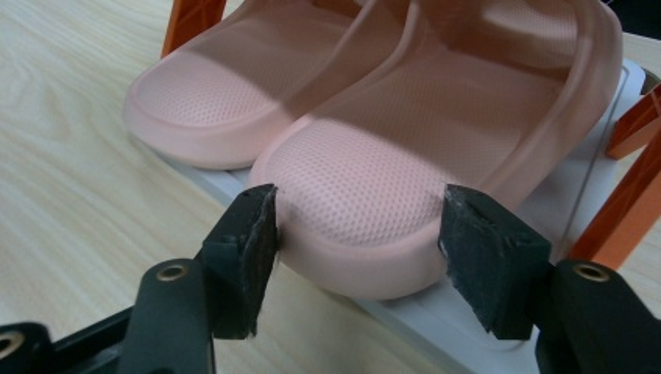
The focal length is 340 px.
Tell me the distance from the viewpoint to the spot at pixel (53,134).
198 mm
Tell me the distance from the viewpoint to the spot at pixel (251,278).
72 mm
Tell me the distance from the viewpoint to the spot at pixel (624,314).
54 mm
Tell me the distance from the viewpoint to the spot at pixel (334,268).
91 mm
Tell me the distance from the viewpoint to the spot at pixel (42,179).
174 mm
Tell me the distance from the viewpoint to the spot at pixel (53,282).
137 mm
